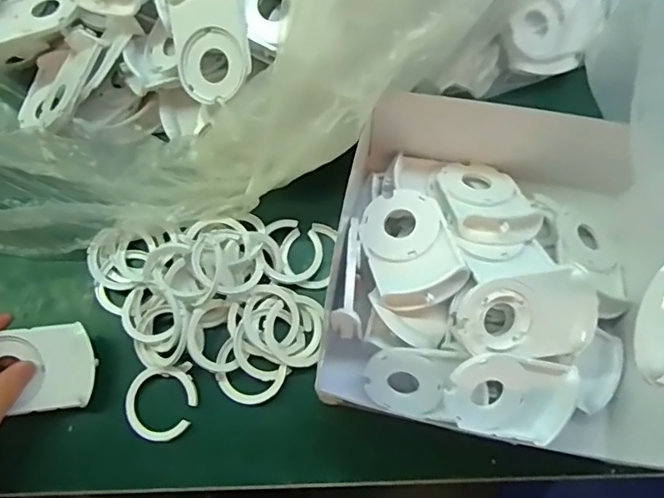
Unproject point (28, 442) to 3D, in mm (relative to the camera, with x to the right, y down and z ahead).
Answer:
(-210, 134, 377)

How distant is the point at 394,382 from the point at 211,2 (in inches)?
11.45

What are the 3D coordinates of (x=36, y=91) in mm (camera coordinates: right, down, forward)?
(-251, -133, 462)

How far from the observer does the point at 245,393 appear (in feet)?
1.294

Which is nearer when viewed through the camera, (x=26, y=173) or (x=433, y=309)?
(x=433, y=309)

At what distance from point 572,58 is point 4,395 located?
1.619 feet

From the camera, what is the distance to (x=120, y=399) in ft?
1.273

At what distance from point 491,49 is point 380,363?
27.8 cm

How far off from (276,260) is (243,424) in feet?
0.396

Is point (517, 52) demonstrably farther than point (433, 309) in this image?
Yes

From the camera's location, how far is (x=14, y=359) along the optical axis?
0.374 m

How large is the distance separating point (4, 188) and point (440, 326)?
344mm

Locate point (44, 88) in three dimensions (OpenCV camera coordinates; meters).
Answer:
(-0.241, -0.134, 0.457)

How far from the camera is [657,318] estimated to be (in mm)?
247

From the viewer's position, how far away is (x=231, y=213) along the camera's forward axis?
407 millimetres

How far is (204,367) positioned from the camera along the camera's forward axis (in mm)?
389

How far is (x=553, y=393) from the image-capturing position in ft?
1.169

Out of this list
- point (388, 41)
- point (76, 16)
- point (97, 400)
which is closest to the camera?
point (388, 41)

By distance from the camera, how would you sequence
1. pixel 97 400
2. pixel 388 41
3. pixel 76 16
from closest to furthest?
pixel 388 41 → pixel 97 400 → pixel 76 16

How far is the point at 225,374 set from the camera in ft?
1.295

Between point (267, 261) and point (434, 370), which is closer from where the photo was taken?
point (434, 370)

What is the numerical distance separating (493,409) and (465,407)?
20 mm

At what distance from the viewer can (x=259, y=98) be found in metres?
0.372
